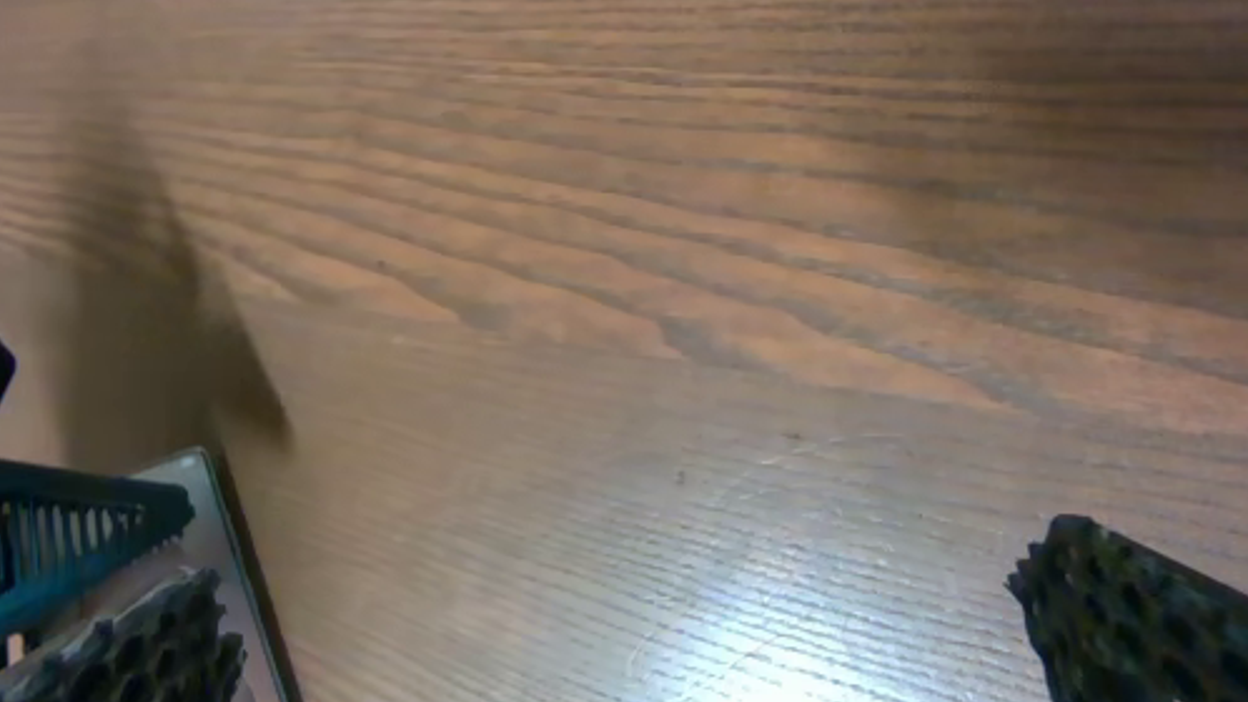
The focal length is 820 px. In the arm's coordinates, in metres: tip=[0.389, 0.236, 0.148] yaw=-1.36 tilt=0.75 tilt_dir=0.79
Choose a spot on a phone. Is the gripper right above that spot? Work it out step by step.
Phone: pixel (246, 602)
Spot straight below the gripper: (845, 529)
Gap right in the image ~ -0.235 m
Gap up in the image ~ -0.039 m
Image right, in the arm's axes = (cos(yaw), sin(yaw)) = (cos(-1.36), sin(-1.36)) = (0.209, -0.978)
Image up, in the arm's axes = (-sin(yaw), cos(yaw)) = (0.978, 0.209)
Move = gap right * image right + gap up * image up = -0.235 * (0.209, -0.978) + (-0.039) * (0.978, 0.209) = (-0.087, 0.222) m
Target = tip + move = (0.389, 0.236) + (-0.087, 0.222) = (0.302, 0.458) m
Distance to move = sqrt((-0.087)**2 + 0.222**2) = 0.238 m
Lined up (within 0.02 m)? 0.238 >= 0.02, so no
